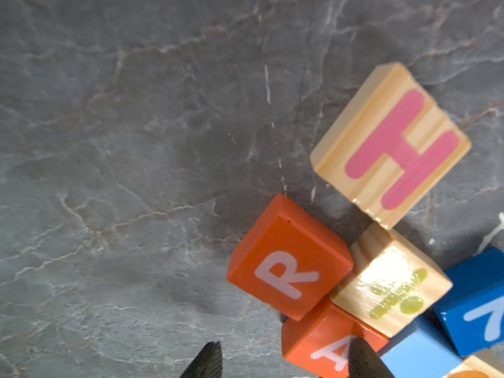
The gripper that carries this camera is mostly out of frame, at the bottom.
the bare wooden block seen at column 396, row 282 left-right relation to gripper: right
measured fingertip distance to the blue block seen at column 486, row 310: 7.3 centimeters
